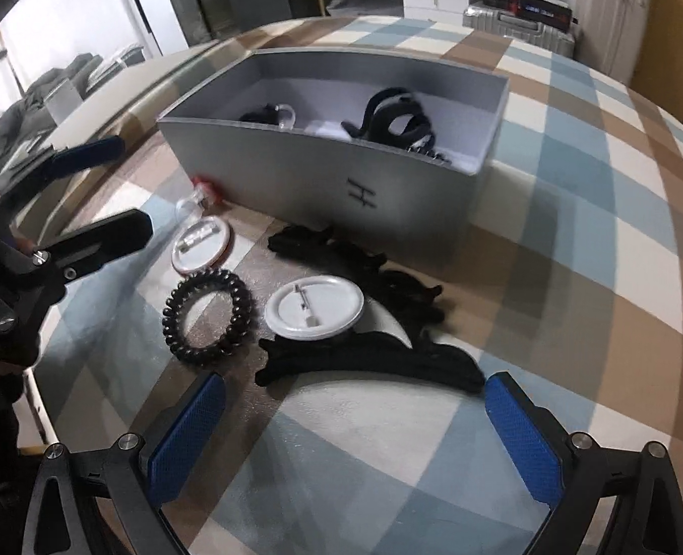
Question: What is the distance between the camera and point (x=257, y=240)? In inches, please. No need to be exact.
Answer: The depth is 7 in.

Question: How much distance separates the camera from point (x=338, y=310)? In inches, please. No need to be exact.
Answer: 5 in.

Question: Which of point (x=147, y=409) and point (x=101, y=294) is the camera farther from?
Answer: Point (x=101, y=294), by depth.

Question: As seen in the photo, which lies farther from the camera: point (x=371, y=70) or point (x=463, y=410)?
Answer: Farther: point (x=371, y=70)

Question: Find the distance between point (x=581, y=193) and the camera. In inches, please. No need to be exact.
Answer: I'd say 6 in.

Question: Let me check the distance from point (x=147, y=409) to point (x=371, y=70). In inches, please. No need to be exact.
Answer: Around 9 in.

